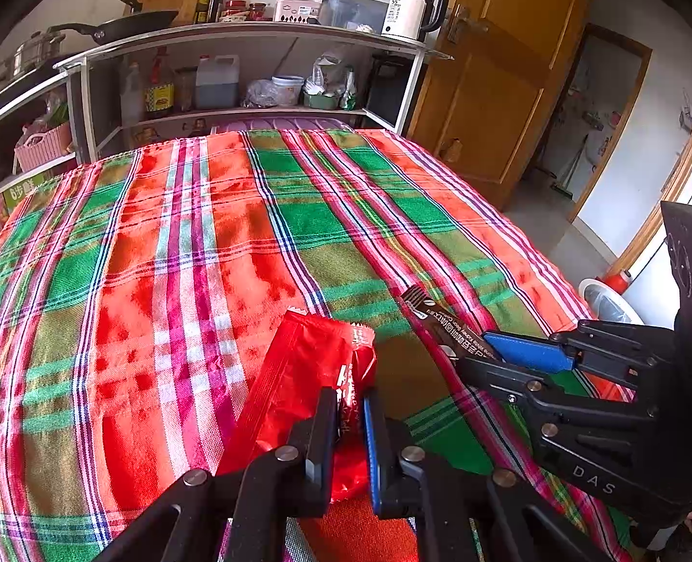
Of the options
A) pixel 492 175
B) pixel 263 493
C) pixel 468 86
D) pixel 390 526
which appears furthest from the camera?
pixel 492 175

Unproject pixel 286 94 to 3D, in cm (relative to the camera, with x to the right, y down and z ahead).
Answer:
(-22.6, -72.3, 96.8)

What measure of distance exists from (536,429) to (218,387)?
0.452 feet

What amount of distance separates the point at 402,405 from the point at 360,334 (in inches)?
1.60

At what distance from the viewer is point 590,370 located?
0.379 ft

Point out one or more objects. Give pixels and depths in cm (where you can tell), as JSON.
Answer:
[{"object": "crumpled red wrapper", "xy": [301, 366], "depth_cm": 13.2}, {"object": "wooden door", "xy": [500, 76]}, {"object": "plaid-covered table", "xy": [209, 231], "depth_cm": 19.4}, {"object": "sachet", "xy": [432, 313], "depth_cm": 17.2}]

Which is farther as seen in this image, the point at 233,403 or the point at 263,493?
the point at 233,403

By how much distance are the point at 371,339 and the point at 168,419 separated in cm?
9.8

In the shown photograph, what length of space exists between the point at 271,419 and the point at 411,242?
168 mm

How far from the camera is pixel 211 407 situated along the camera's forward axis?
0.111m

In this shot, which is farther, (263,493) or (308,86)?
(308,86)

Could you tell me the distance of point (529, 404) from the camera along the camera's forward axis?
105mm

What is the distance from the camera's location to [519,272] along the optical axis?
0.762 ft

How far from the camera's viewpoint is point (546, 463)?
7.7 centimetres

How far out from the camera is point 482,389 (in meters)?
0.145

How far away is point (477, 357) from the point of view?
0.468 ft

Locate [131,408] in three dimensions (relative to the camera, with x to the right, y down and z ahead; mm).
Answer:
(-99, 54, 100)

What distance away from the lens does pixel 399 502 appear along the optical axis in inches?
2.33
